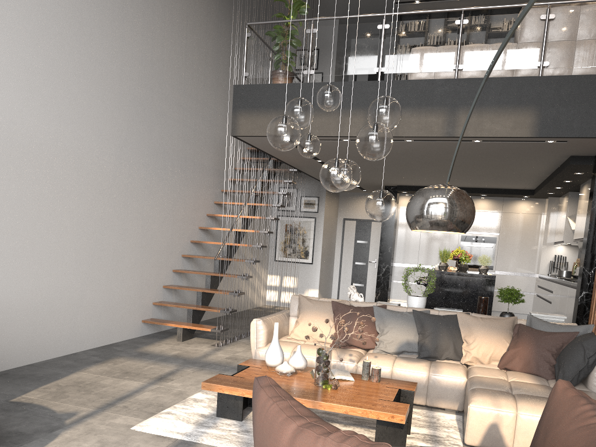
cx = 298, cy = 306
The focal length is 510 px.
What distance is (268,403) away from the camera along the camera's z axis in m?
1.73

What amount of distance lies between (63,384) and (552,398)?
4.00m

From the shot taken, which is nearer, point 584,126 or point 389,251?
point 584,126

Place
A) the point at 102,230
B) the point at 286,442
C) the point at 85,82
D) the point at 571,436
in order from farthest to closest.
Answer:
the point at 102,230 → the point at 85,82 → the point at 571,436 → the point at 286,442

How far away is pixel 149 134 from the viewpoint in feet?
21.8

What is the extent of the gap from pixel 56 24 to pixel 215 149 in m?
3.48

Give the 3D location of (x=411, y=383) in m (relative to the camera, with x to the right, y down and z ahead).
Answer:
(0.90, 0.61, 4.03)

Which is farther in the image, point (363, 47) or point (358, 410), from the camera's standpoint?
point (363, 47)

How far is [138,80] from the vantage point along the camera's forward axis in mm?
6297

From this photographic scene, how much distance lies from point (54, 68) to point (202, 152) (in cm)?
305

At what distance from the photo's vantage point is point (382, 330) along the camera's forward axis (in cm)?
511

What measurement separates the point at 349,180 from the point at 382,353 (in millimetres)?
2005

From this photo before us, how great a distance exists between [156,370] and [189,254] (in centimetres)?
305

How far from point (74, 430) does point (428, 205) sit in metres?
2.79

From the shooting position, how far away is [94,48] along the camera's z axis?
554 centimetres

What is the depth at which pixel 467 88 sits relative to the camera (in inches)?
212

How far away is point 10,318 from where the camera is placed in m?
4.86

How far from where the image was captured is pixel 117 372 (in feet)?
16.6

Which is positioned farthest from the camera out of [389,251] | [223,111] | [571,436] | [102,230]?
[389,251]

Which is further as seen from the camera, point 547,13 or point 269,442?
point 547,13

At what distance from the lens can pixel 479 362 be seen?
482 cm

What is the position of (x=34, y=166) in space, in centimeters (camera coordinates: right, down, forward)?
(-256, -136, 494)

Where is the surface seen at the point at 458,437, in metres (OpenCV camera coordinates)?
(1.23, 1.00, 3.90)
